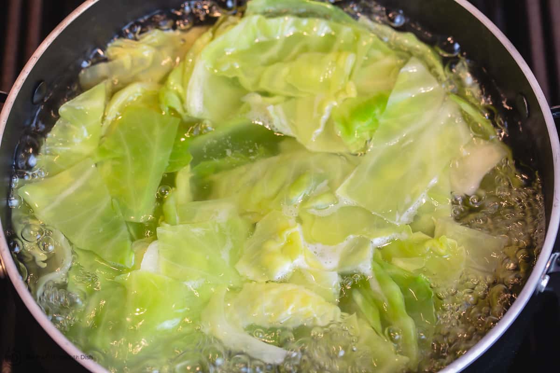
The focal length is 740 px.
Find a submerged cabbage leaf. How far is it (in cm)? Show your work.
Location: (295, 79)
Edges: (194, 67), (391, 86)
Apparent size = √((391 − 194)² + (86 − 67)²) = 198 px
Physical size ≈ 10.0 cm
Distance = focal length × physical size / apparent size = 740 × 10.0 / 198 = 37.4 cm
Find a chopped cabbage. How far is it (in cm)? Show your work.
Location: (140, 58)
Edges: (79, 81), (201, 30)
Apparent size = √((201 − 79)² + (81 − 30)²) = 132 px
Physical size ≈ 6.9 cm
Distance = focal length × physical size / apparent size = 740 × 6.9 / 132 = 38.7 cm
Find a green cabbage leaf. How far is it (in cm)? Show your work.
Location: (81, 212)
Edges: (44, 179), (133, 255)
Apparent size = √((133 − 44)² + (255 − 179)²) = 117 px
Physical size ≈ 5.4 cm
Distance = focal length × physical size / apparent size = 740 × 5.4 / 117 = 34.2 cm
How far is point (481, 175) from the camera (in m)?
0.357
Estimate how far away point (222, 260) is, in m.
0.332
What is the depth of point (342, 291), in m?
0.335
